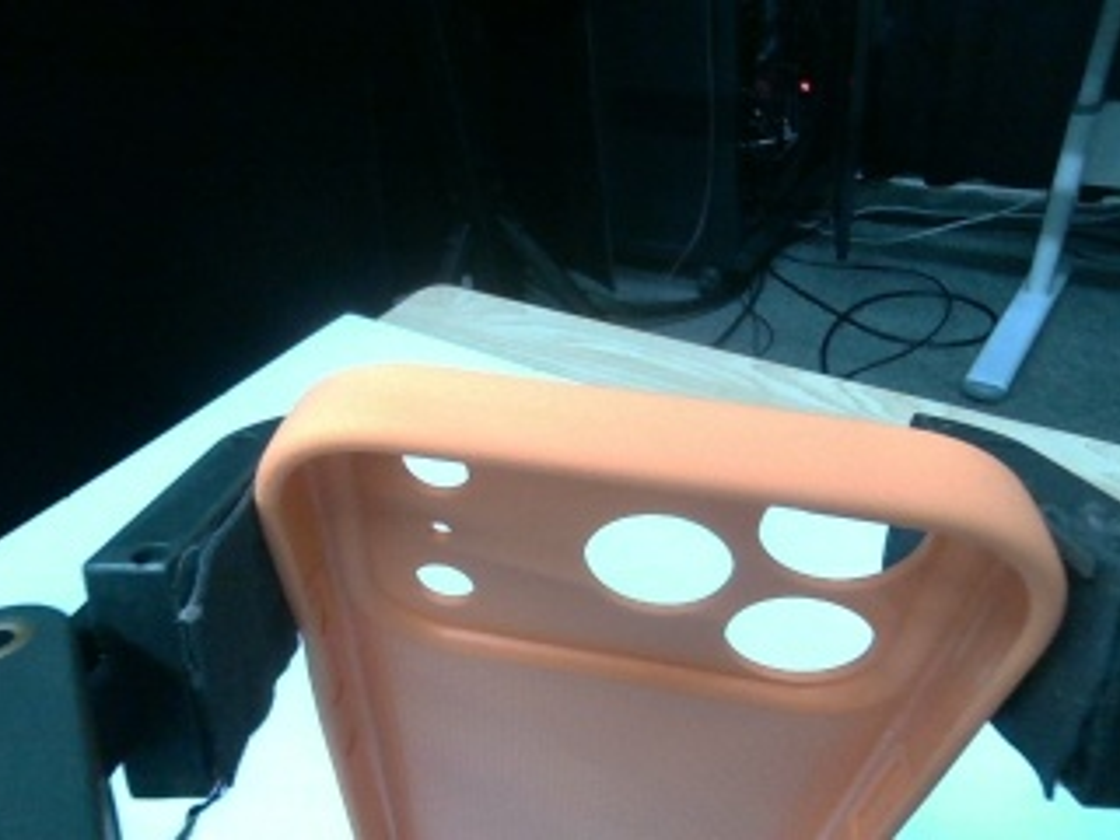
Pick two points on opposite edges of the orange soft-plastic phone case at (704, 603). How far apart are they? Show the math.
True size ~ 7.2 cm
Opposite edges: (292, 603), (1062, 603)
Apparent size = 1062 - 292 = 770 px
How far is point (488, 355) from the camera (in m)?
0.579
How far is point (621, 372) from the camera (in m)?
0.536
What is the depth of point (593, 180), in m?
1.449
